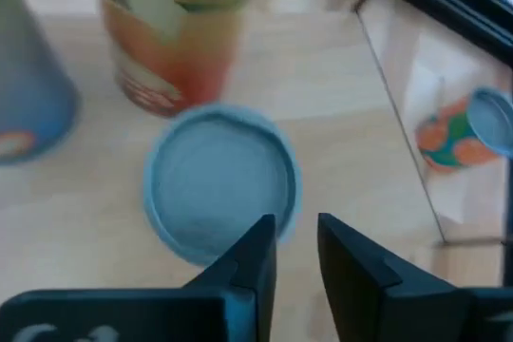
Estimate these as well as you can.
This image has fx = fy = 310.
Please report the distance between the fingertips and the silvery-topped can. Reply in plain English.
Around 12.1 cm, I'd say.
